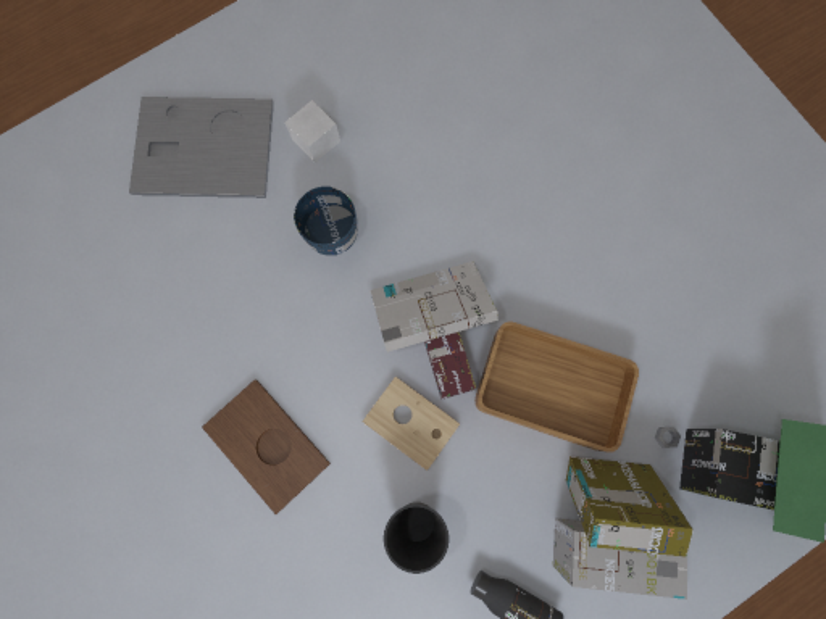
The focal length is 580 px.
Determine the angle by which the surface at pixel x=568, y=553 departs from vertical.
2°
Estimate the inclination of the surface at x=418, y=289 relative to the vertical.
57°
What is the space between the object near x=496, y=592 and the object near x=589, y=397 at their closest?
18.3cm
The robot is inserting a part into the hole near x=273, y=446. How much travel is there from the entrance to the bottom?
0.9cm
